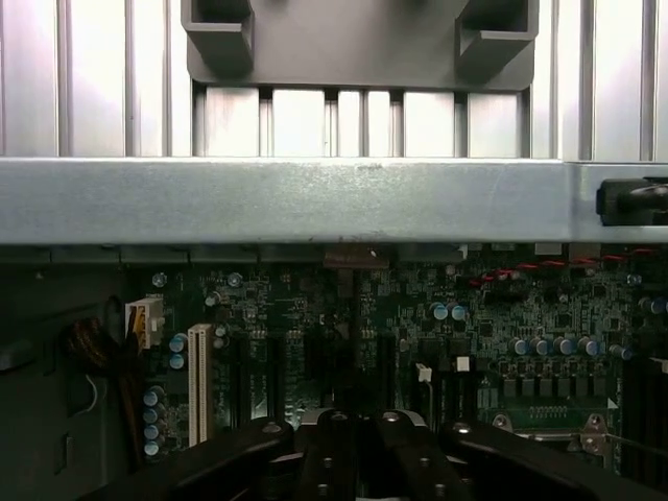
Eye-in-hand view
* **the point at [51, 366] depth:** 162 mm
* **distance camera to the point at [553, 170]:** 82 mm
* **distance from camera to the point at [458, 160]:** 81 mm
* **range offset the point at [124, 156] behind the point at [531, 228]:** 162 mm
